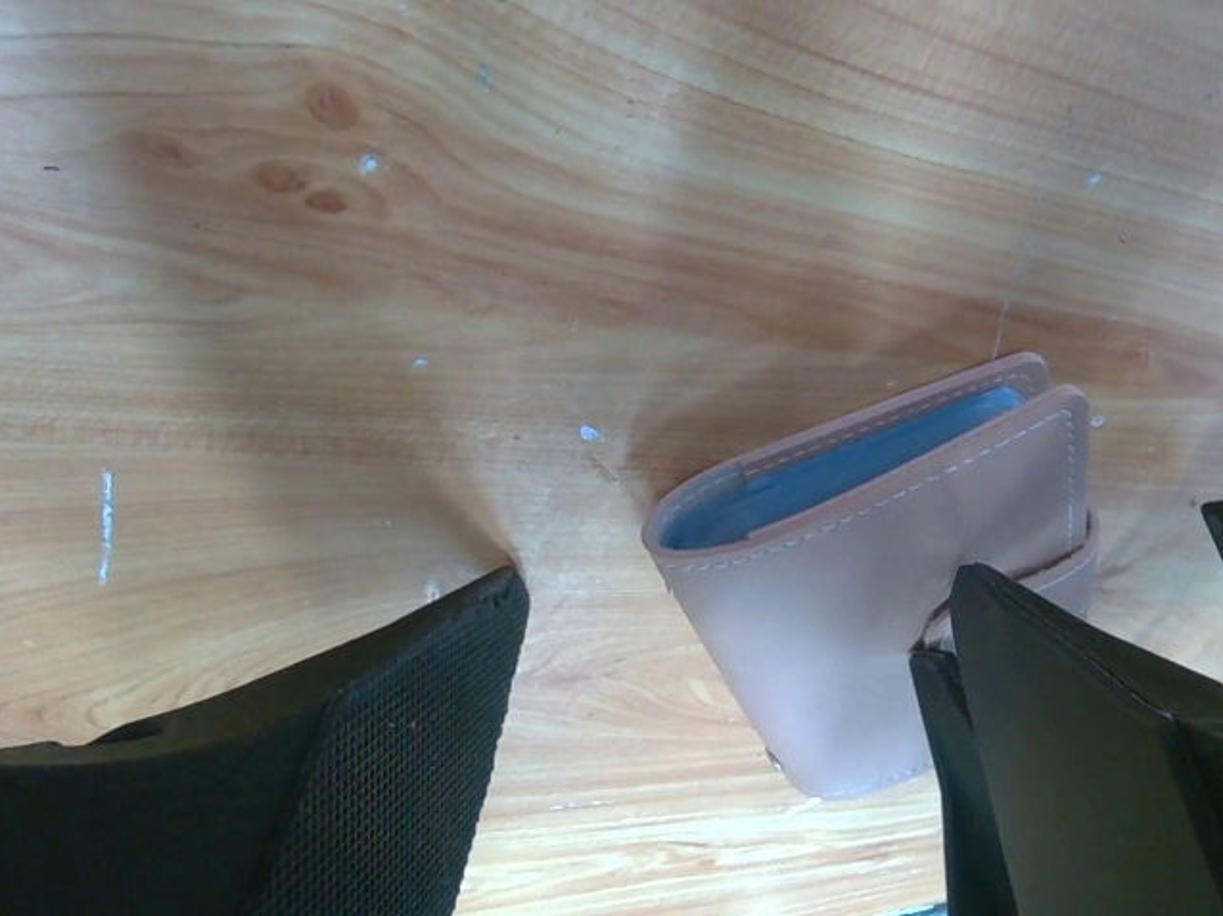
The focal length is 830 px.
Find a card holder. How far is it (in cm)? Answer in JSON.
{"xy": [811, 541], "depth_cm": 14.0}
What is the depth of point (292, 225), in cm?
9.9
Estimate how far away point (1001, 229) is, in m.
0.130
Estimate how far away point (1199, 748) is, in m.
0.069
